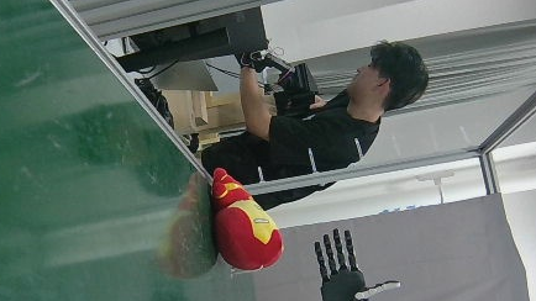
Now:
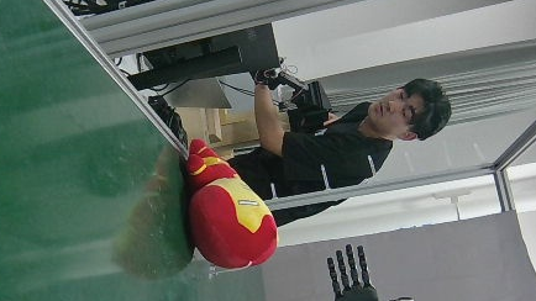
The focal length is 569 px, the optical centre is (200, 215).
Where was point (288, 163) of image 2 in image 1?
[275, 147]
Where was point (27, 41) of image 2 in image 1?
[19, 25]
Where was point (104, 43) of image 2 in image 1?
[94, 26]
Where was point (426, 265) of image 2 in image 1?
[412, 248]
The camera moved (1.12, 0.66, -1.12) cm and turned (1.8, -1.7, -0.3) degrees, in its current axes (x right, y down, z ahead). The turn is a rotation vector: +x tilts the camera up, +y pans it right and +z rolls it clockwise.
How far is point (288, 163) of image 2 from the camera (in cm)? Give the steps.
In image 1: (275, 147)
Lens distortion: small
Corrected for the turn = (275, 147) rotated by (-1.8, 1.7, 0.3) degrees = (292, 165)
Shift in x = 292 - 288 = 4 px, too small to triangulate
Depth by eye ≈ 193.5 cm
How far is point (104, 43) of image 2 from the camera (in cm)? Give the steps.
In image 1: (94, 26)
Lens distortion: small
Corrected for the turn = (94, 26) rotated by (-1.8, 1.7, 0.3) degrees = (113, 46)
Shift in x = 113 - 104 = 9 px, too small to triangulate
Depth by eye ≈ 72.3 cm
